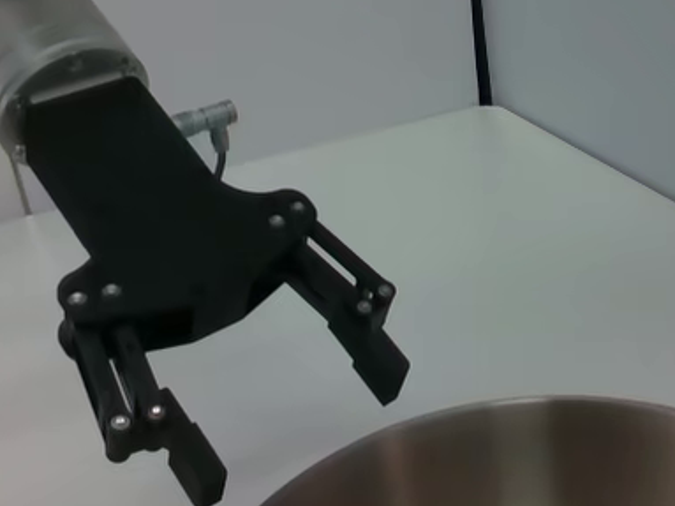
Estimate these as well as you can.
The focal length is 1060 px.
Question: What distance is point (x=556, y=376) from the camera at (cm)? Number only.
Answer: 56.2

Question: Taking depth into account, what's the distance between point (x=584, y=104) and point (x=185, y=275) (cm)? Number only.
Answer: 55.1

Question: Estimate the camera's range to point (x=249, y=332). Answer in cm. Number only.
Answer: 64.8

